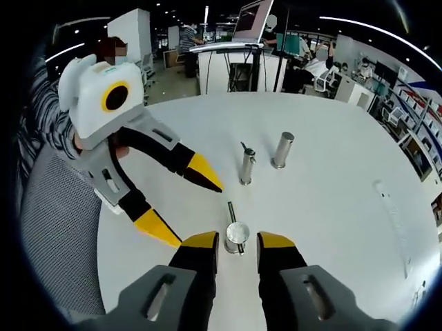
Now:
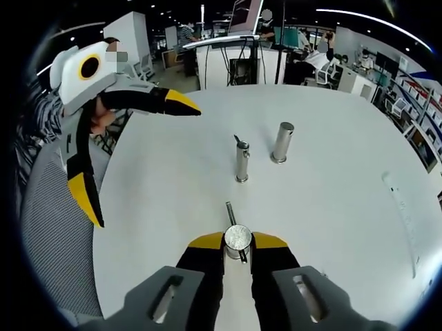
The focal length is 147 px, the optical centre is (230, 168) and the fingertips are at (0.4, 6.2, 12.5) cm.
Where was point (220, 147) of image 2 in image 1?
[225, 151]
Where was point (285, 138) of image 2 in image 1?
[285, 147]
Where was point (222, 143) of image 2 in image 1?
[226, 147]
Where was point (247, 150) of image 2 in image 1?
[253, 157]
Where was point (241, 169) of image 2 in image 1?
[245, 173]
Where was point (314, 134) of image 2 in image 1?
[312, 143]
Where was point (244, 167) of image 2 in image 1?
[249, 171]
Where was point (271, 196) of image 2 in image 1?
[271, 198]
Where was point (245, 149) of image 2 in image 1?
[252, 156]
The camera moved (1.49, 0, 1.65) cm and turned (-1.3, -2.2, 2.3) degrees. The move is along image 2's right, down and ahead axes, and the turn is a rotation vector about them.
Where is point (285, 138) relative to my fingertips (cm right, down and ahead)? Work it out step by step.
Match in image 1: (285, 147)
Lens distortion: small
With the camera's turn undone = (285, 147) rotated by (1.3, 2.2, -2.3) degrees = (291, 141)
Parallax in x = 291 - 285 = 6 px, too small to triangulate
Estimated depth ≈ 18.1 cm
Right of the camera ≈ 7.3 cm
Down from the camera ≈ -4.0 cm
Offset = (right, down, depth) - fingertips = (7.3, -4.0, 18.1) - (0.4, 6.2, 12.5) = (6.9, -10.2, 5.6) cm
If I closed now, would that point be between the fingertips? no
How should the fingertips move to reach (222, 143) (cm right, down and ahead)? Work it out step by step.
Match in image 1: (226, 147)
Lens distortion: small
With the camera's turn undone = (226, 147) rotated by (1.3, 2.2, -2.3) degrees = (231, 144)
Parallax in x = 231 - 222 = 9 px, too small to triangulate
Estimated depth ≈ 24.9 cm
Right of the camera ≈ -1.3 cm
Down from the camera ≈ -4.4 cm
Offset = (right, down, depth) - fingertips = (-1.3, -4.4, 24.9) - (0.4, 6.2, 12.5) = (-1.7, -10.6, 12.4) cm
If I closed now, would that point be between the fingertips? no
